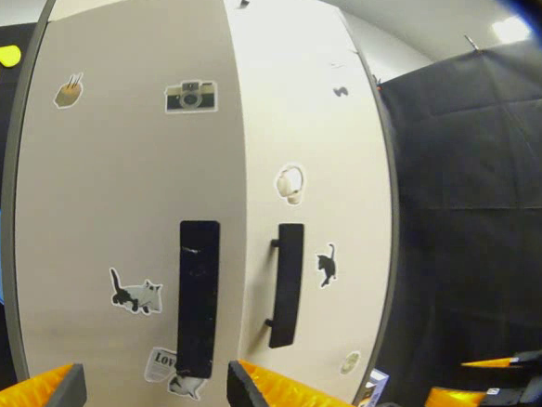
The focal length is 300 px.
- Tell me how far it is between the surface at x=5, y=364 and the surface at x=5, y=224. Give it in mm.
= 610
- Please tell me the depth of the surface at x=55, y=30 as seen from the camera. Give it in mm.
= 269
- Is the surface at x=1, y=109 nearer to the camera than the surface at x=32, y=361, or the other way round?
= surface at x=32, y=361
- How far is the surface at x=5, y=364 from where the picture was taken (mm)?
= 421
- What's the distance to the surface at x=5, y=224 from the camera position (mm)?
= 232
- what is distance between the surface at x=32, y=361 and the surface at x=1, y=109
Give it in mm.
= 738
